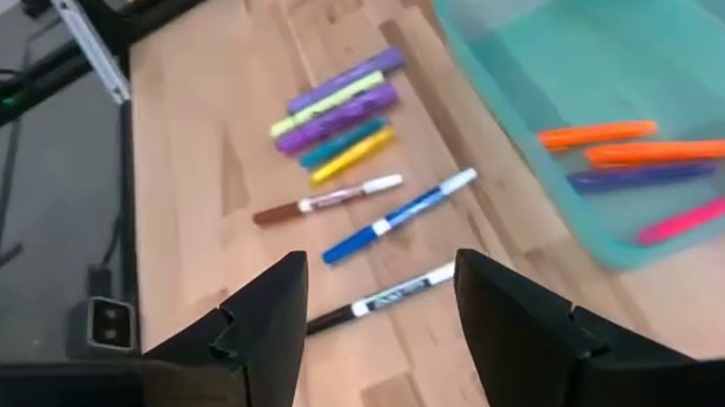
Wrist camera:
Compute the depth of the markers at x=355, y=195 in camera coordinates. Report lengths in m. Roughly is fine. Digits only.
0.37
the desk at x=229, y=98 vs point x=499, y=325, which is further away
desk at x=229, y=98
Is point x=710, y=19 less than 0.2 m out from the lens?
No.
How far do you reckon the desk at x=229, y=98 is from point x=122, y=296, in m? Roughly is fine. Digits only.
0.23
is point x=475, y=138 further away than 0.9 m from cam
No.
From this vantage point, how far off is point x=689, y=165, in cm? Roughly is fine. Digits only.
29
